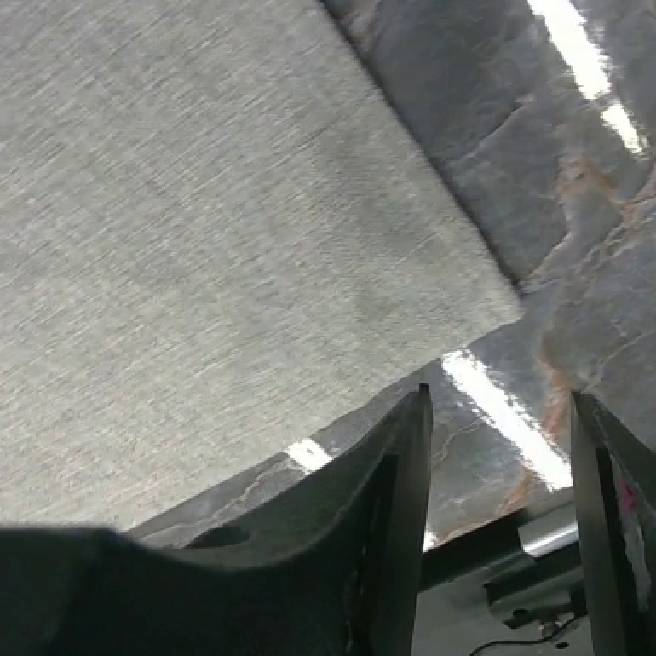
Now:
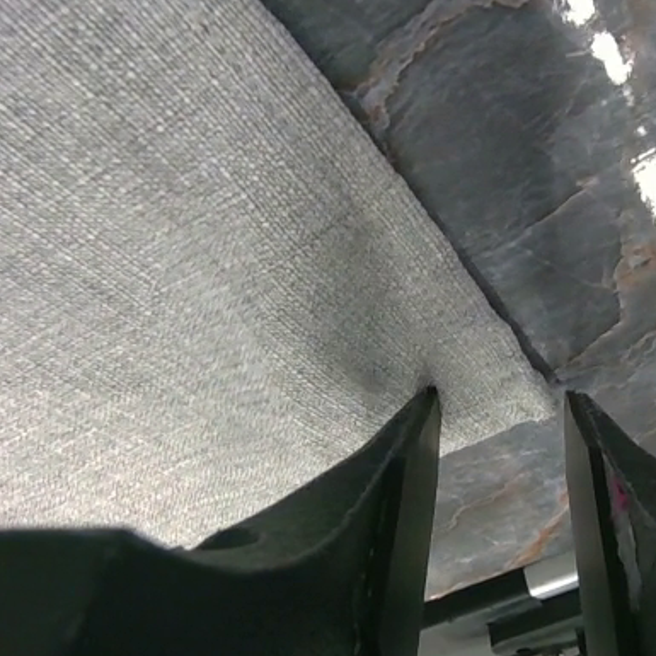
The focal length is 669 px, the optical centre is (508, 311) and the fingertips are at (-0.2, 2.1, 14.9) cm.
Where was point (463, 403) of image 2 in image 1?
[443, 311]
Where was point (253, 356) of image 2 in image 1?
[266, 246]
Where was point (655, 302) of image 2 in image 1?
[595, 215]
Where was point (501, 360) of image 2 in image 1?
[472, 259]
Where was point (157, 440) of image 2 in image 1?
[191, 340]
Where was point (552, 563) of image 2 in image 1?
[545, 520]
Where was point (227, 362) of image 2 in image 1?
[247, 255]
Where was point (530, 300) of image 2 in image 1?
[491, 209]
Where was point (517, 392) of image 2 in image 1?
[487, 294]
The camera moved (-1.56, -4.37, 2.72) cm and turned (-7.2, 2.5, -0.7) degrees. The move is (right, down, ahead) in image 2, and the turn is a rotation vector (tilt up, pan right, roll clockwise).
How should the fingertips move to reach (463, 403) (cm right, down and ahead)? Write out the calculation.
In image 1: (443, 311)
Lens distortion: small
With the camera's turn undone = (443, 311) rotated by (7.2, -2.5, 0.7) degrees = (413, 225)
Disparity in y = 225 − 403 = -178 px
Pixels from centre = 225 − 311 = -86 px
Depth = (focal length × move down − pixels from centre × move ahead) / disparity = (669 × (-4.37) − (-86) × 2.72) / (-178) = (-2923.53 − (-233.92)) / (-178) = -2689.61 / (-178) = 15.1 cm
Right of the camera = (x − centre x) × depth / focal length = (463 − 508) × 15.1 / 669 = -1.0 cm
Down from the camera = (y − centre y) × depth / focal length = (403 − 311) × 15.1 / 669 = 2.1 cm
From the fingertips = (right, down, depth) − fingertips = (-1.0, 2.1, 15.1) − (-0.2, 2.1, 14.9) = (-0.8, 0.0, 0.2) cm
Would the fingertips close on that exact spot? yes
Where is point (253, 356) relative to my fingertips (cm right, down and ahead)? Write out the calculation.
In image 1: (266, 246)
Lens distortion: small
With the camera's turn undone = (266, 246) rotated by (7.2, -2.5, 0.7) degrees = (228, 154)
Disparity in y = 154 − 356 = -202 px
Pixels from centre = 154 − 311 = -157 px
Depth = (focal length × move down − pixels from centre × move ahead) / disparity = (669 × (-4.37) − (-157) × 2.72) / (-202) = (-2923.53 − (-427.04)) / (-202) = -2496.49 / (-202) = 12.4 cm
Right of the camera = (x − centre x) × depth / focal length = (253 − 508) × 12.4 / 669 = -4.7 cm
Down from the camera = (y − centre y) × depth / focal length = (356 − 311) × 12.4 / 669 = 0.8 cm
From the fingertips = (right, down, depth) − fingertips = (-4.7, 0.8, 12.4) − (-0.2, 2.1, 14.9) = (-4.5, -1.3, -2.5) cm
Would the fingertips close on that exact spot? no
